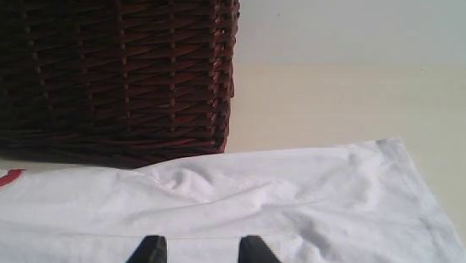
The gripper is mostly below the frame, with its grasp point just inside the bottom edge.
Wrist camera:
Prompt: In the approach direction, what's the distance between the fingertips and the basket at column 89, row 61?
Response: 29.0 cm

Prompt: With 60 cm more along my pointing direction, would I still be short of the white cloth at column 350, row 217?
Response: no

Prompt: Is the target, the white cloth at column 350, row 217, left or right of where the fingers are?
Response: right

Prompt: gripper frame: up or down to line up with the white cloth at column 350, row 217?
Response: down

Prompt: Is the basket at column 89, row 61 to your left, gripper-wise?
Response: yes

